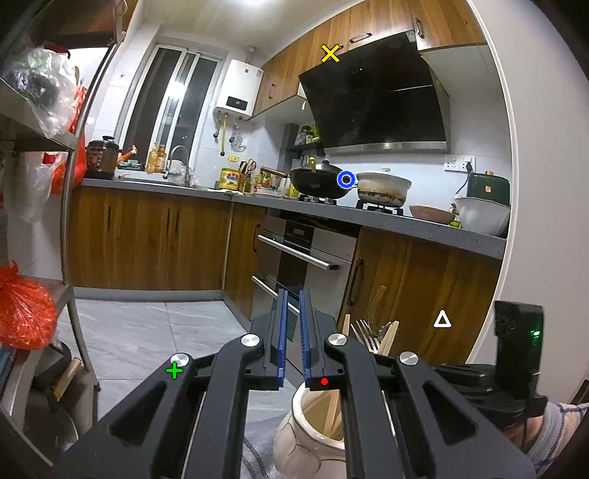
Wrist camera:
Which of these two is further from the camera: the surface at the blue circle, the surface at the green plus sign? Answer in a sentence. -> Of the pair the surface at the blue circle and the surface at the green plus sign, the one farther out is the surface at the blue circle.
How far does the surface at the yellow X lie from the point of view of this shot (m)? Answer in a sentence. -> From the viewpoint of this photo, the surface at the yellow X is 1.012 m away.
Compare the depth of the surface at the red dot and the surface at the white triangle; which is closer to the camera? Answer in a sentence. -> Measured from the camera, the closer of the surface at the red dot and the surface at the white triangle is the surface at the red dot.
